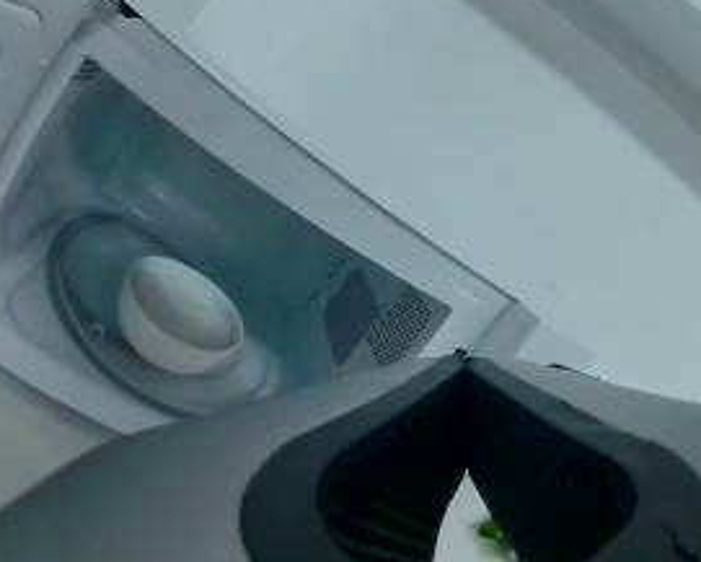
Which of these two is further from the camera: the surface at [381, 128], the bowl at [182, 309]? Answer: the surface at [381, 128]
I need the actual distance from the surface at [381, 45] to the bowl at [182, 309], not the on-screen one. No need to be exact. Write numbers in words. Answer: forty-four centimetres
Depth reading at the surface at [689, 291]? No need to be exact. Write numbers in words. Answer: fifty-two centimetres
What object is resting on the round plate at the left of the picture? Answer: A white bowl
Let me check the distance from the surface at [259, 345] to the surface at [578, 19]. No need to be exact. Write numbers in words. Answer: sixty-four centimetres
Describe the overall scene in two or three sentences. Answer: A wrist or hand-held camera looks past dark gripper fingers toward an open microwave, seen at a tilt. Inside, a white bowl sits on the round glass turntable. The surroundings are mostly pale, and a bit of something green shows between the gripper fingers at the bottom.
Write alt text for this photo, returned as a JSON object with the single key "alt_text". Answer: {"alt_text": "Tilted view past dark gripper fingers of an open microwave with a white bowl on its turntable."}
